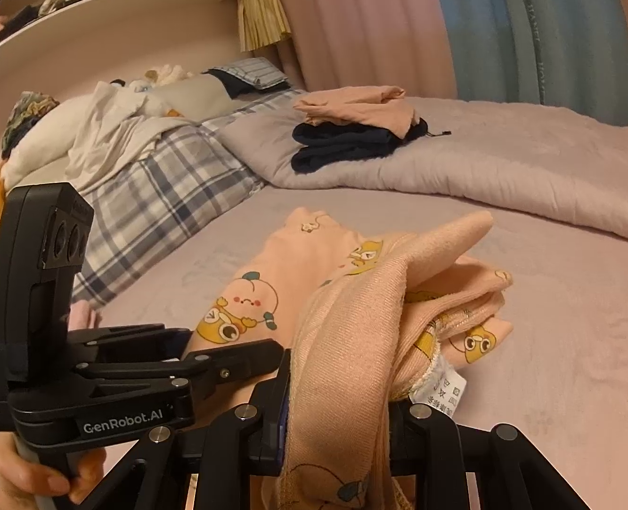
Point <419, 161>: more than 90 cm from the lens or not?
no

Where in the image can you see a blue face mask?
not in view

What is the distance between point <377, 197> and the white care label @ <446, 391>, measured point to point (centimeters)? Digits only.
48.1

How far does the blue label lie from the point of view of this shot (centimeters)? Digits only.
not in view

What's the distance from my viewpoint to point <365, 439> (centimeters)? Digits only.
6.6

